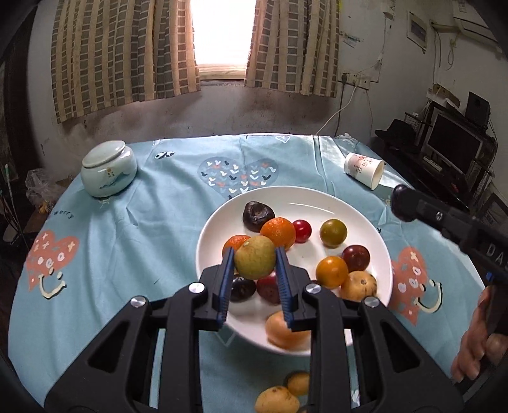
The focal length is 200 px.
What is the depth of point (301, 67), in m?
0.678
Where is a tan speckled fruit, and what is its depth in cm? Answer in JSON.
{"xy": [254, 258], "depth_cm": 10.7}
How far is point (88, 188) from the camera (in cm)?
29.5
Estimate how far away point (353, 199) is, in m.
0.355
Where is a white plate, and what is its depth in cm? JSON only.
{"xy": [291, 202], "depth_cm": 31.8}
